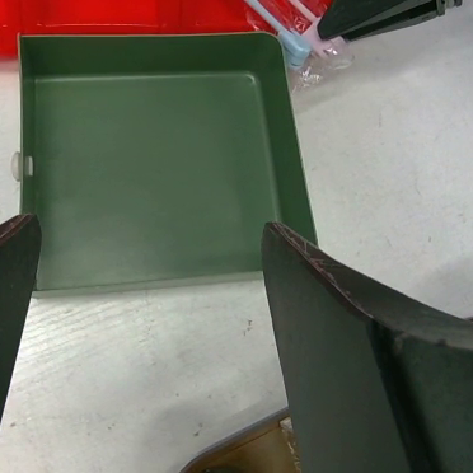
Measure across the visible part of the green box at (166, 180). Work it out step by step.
True size ≈ 18.7 cm
Opposite edges: (161, 36), (170, 282)
Apparent size = √((170 − 161)² + (282 − 36)²) = 246 px
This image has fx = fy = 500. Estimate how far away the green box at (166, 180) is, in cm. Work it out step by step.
Depth = focal length × true size ÷ apparent size = 500 × 18.7 ÷ 246 = 38.0 cm
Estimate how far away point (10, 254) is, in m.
0.12
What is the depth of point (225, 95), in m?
0.43
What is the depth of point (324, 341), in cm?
8.9
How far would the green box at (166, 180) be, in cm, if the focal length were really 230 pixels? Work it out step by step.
Depth = focal length × true size ÷ apparent size = 230 × 18.7 ÷ 246 = 17.5 cm
